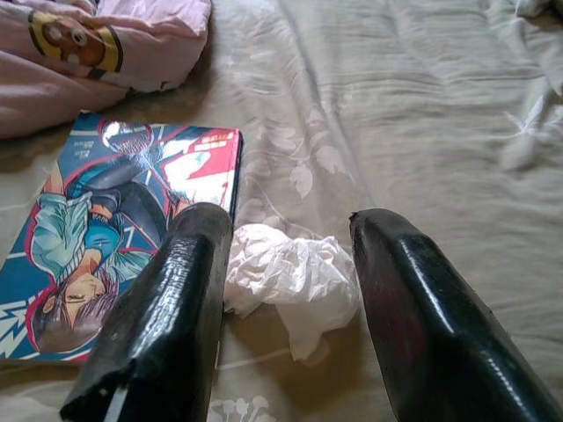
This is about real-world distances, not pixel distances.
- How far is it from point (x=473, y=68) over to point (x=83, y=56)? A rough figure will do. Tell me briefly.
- Straight line: 448 millimeters.
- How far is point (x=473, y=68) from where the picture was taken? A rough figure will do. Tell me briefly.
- 450 millimeters.
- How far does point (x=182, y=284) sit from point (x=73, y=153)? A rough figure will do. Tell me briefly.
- Looks like 304 millimeters.
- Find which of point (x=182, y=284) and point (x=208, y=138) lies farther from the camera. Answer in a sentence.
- It's point (x=208, y=138).
